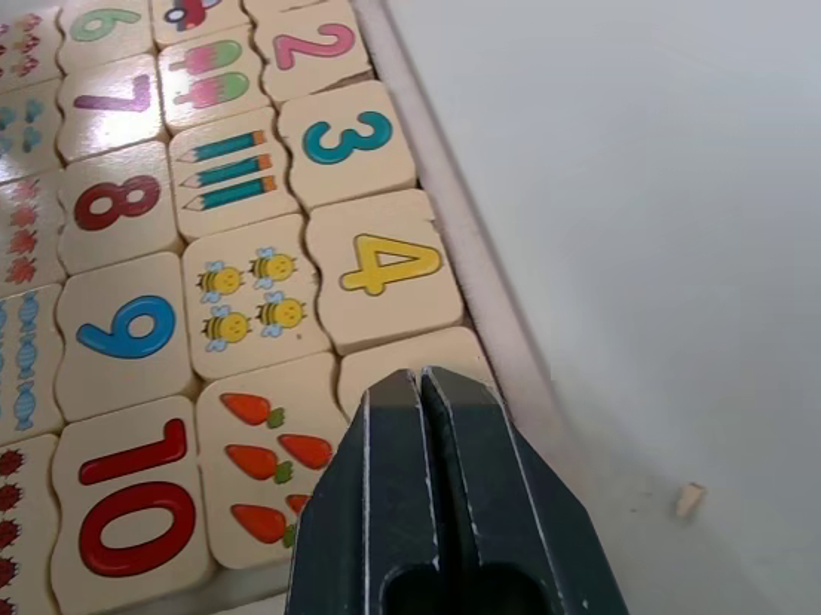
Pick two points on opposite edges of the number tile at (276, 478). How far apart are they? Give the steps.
Real span ≈ 3.5 cm
Edges: (262, 370), (287, 556)
Span in the image = √((287 − 262)² + (556 − 370)²) = 188 px
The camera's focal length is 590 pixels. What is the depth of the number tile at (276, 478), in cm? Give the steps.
Distance from the camera = focal length × real span / span in the image = 590 × 3.5 / 188 = 11.0 cm
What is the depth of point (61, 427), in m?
0.116
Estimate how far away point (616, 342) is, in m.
0.115
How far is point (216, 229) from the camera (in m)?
0.133
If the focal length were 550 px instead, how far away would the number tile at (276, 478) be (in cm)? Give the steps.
Distance from the camera = focal length × real span / span in the image = 550 × 3.5 / 188 = 10.2 cm
